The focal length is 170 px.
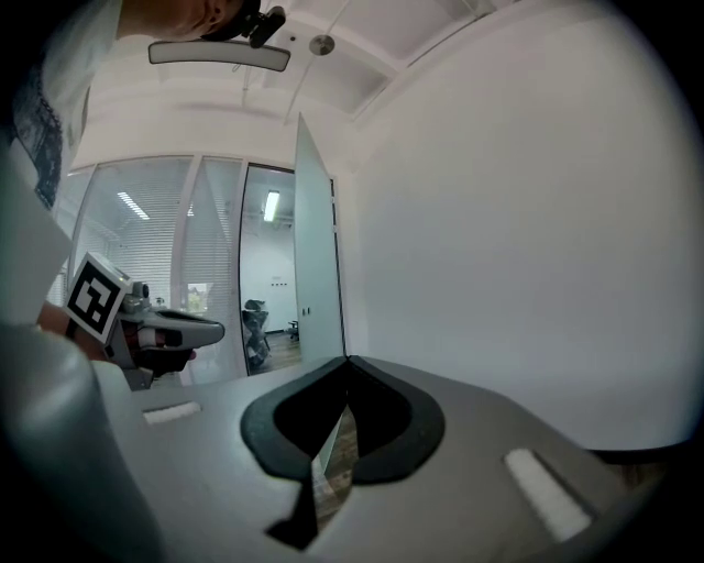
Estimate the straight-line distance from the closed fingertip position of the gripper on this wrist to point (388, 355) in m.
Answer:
1.401

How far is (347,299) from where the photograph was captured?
1.495m

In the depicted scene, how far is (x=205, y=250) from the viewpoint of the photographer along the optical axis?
36.58 inches

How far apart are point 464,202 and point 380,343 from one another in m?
1.254

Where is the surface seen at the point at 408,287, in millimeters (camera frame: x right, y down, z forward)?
(410, 83, 1168)

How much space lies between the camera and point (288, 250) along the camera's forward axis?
129.8cm

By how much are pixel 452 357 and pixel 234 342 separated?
1439mm

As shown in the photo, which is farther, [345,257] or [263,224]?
[345,257]

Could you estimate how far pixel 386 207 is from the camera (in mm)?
1324

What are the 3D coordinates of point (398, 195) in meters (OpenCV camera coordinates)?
(0.367, -0.640, 1.211)

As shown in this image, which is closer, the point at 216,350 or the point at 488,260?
the point at 488,260

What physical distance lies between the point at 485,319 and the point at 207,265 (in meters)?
1.751

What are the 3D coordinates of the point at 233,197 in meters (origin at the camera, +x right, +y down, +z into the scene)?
(-0.914, -0.609, 1.054)

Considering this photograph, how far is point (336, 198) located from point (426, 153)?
0.912 metres

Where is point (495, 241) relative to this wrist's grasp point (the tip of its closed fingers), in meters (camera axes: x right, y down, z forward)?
(0.748, -0.233, 0.588)

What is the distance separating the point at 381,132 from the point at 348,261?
1.333 meters

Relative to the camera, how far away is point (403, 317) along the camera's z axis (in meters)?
1.204

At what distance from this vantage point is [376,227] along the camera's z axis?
4.696 feet

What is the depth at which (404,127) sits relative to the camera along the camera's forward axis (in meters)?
1.099

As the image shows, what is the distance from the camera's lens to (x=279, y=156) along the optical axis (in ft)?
4.157

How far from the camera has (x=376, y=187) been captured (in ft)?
4.627

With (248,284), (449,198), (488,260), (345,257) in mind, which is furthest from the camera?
(345,257)

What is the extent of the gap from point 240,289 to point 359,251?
1.100 metres

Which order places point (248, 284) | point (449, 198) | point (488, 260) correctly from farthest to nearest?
1. point (248, 284)
2. point (449, 198)
3. point (488, 260)

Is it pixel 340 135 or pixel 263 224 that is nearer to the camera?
pixel 263 224

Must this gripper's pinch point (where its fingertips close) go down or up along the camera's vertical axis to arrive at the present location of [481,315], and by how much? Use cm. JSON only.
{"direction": "down", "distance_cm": 15.9}

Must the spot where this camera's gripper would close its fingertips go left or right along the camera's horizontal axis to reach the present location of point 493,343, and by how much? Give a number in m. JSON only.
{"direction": "right", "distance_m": 0.758}
